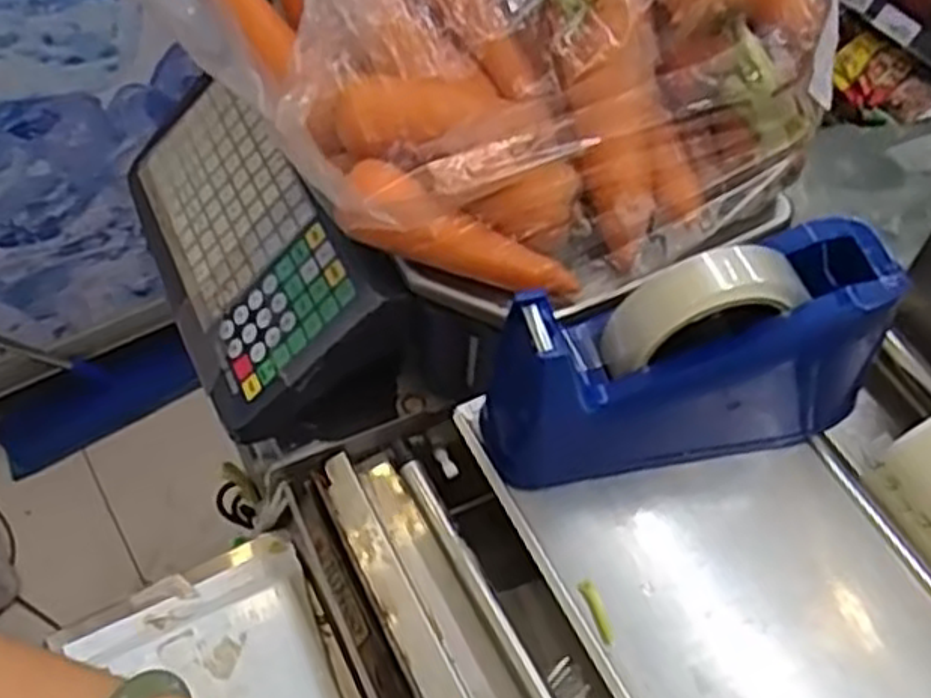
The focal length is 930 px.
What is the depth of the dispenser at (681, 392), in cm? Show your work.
Edge pixels: (479, 418), (898, 306)
Real size ≈ 22.4 cm
Size in pixels = √((898 − 479)² + (418 − 306)²) = 434 px
Distance from the camera = focal length × real size / size in pixels = 930 × 22.4 / 434 = 48.0 cm
